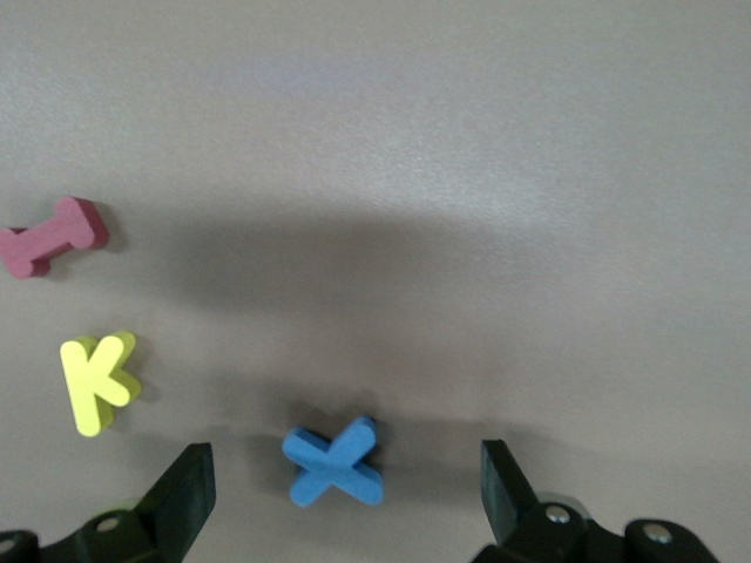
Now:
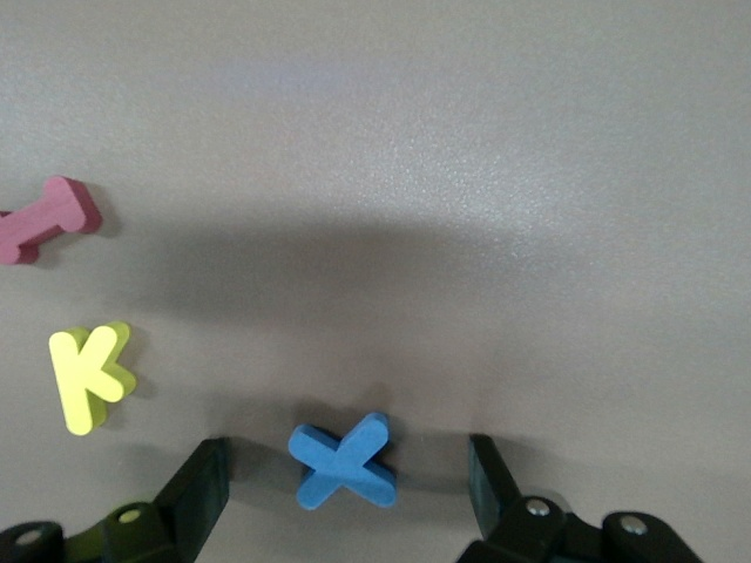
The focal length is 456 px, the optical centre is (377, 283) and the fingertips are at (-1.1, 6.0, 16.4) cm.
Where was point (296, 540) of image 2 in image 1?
[289, 534]
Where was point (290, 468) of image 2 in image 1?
[284, 467]
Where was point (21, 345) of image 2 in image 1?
[34, 352]
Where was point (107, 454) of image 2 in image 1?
[114, 454]
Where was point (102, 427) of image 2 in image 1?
[109, 429]
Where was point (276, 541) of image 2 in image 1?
[271, 535]
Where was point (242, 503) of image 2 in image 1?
[238, 500]
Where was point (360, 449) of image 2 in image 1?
[349, 451]
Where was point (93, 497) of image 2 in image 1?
[101, 494]
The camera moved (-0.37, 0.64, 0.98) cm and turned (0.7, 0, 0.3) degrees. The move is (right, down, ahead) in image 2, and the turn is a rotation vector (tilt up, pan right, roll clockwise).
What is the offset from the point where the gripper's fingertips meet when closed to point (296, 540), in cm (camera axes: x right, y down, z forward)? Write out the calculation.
Same point in image 1: (289, 534)
Lens distortion: small
Corrected for the turn = (289, 534) rotated by (-0.7, 0, -0.3) degrees = (290, 542)
Disparity in x = 290 - 296 = -6 px, too small to triangulate
Estimated depth ~ 15.0 cm
Right of the camera ~ -2.7 cm
Down from the camera ~ 8.6 cm
From the fingertips = (right, down, depth) - fingertips = (-2.7, 8.6, 15.0) - (-1.1, 6.0, 16.4) = (-1.6, 2.6, -1.4) cm
Is that point where the fingertips would close? no
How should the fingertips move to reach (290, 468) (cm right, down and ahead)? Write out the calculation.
Same point in image 1: (284, 467)
Lens distortion: small
Corrected for the turn = (284, 467) rotated by (-0.7, 0, -0.3) degrees = (285, 474)
Disparity in y = 474 - 468 = 6 px, too small to triangulate
Estimated depth ~ 14.7 cm
Right of the camera = (x - centre x) * depth / focal length = (290 - 377) * 14.7 / 456 = -2.8 cm
Down from the camera = (y - centre y) * depth / focal length = (468 - 283) * 14.7 / 456 = 6.0 cm
From the fingertips = (right, down, depth) - fingertips = (-2.8, 6.0, 14.7) - (-1.1, 6.0, 16.4) = (-1.7, 0.0, -1.7) cm
Is that point where the fingertips would close? yes
